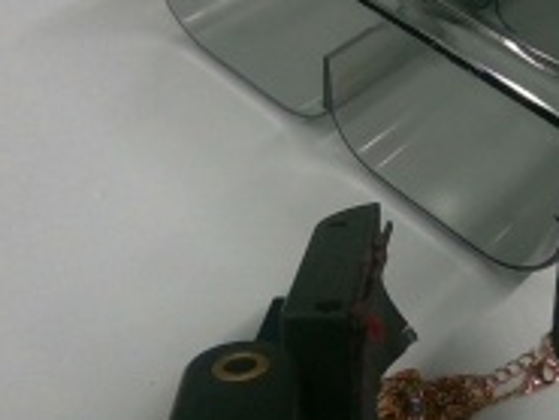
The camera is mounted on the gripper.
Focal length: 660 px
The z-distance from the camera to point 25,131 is 16.5 cm.
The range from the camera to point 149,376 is 12.5 cm.
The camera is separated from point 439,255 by 13.5 cm.
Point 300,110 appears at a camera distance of 16.0 cm.
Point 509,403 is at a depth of 11.5 cm.
